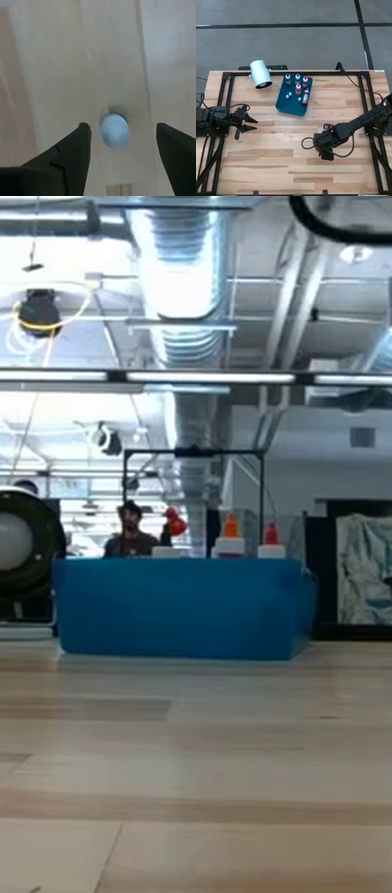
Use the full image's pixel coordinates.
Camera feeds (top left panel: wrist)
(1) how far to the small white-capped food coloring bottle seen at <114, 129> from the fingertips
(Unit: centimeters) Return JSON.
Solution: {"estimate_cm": 0.6}
